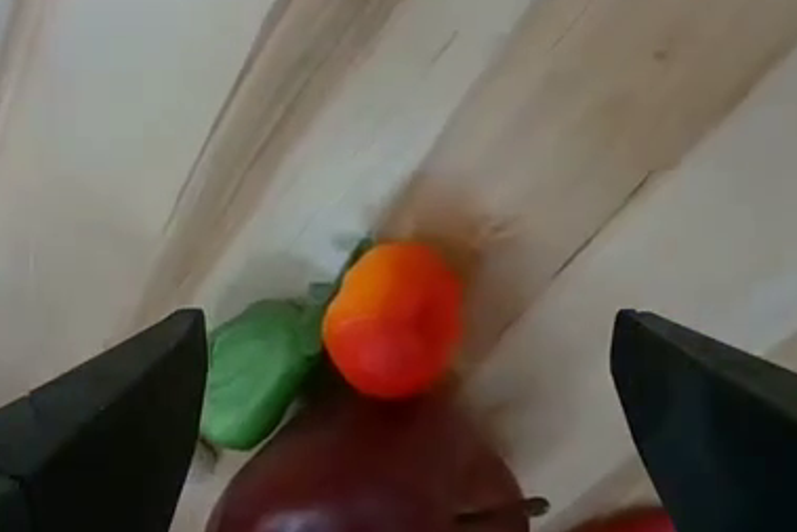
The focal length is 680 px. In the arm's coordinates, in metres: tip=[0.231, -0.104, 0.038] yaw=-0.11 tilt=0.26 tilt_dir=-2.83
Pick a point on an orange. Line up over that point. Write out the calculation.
Orange: pixel (394, 314)
Where the gripper would land: (450, 207)
Offset right in the image ≈ -0.008 m
Offset up in the image ≈ -0.013 m
Image right, in the arm's axes = (cos(yaw), sin(yaw)) = (cos(-0.11), sin(-0.11)) = (0.994, -0.110)
Image up, in the arm's axes = (-sin(yaw), cos(yaw)) = (0.110, 0.994)
Move = offset right · image right + offset up · image up = -0.008 · (0.994, -0.110) + (-0.013) · (0.110, 0.994) = (-0.009, -0.012) m
Goal = tip + move = (0.231, -0.104) + (-0.009, -0.012) = (0.222, -0.116) m
Length of the move = √((-0.009)² + (-0.012)²) = 0.015 m
Already lined up (within 0.02 m)? 0.015 < 0.02, so yes
